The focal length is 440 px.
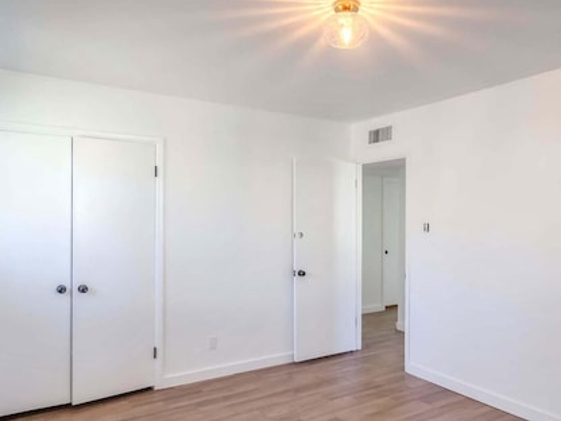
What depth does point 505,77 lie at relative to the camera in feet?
10.6

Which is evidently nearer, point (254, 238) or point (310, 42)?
point (310, 42)

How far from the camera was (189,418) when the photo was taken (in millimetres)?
3306

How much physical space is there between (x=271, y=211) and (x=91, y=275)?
5.69 ft

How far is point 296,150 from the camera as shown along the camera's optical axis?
4.61 meters

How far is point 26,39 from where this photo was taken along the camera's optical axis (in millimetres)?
2801

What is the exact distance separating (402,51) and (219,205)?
86.3 inches

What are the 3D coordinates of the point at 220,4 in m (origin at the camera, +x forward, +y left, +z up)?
(2.22, 0.29, 1.02)

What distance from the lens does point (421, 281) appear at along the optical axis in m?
4.08

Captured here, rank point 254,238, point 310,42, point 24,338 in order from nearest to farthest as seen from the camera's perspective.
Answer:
point 310,42
point 24,338
point 254,238

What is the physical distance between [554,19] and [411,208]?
2188mm

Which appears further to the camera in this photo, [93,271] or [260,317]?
[260,317]

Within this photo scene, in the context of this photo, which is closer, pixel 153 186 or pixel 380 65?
pixel 380 65

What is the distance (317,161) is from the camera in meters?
4.67

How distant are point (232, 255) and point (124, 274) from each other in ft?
3.21

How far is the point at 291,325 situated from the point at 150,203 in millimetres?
1897

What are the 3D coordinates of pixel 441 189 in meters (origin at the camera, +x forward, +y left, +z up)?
(3.88, -1.46, 0.19)

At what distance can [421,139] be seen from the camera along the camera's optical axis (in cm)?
409

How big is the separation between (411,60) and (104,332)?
3.16 m

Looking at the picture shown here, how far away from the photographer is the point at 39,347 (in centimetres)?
346

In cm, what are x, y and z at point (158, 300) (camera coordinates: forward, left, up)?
(389, 105, -78)

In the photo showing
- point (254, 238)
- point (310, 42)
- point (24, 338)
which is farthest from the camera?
point (254, 238)

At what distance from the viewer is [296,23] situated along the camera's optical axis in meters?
2.41
